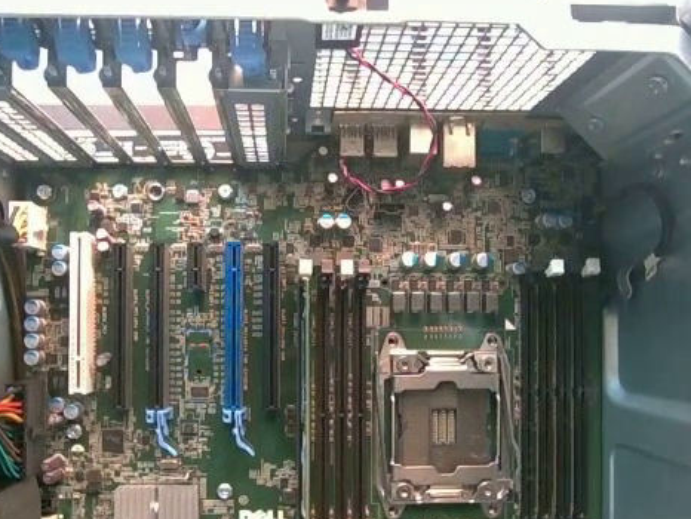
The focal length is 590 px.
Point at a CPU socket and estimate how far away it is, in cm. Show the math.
Location: (442, 447)
Edge pixels: (444, 351), (446, 504)
Size in pixels = sqrt((446 - 444)^2 + (504 - 351)^2) = 153 px
Actual size: about 8.4 cm
Distance = focal length * actual size / size in pixels = 590 * 8.4 / 153 = 32.4 cm
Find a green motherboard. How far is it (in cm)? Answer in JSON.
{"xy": [166, 224], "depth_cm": 32.5}
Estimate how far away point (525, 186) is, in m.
0.331
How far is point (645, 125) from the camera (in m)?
0.243
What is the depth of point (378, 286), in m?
0.327
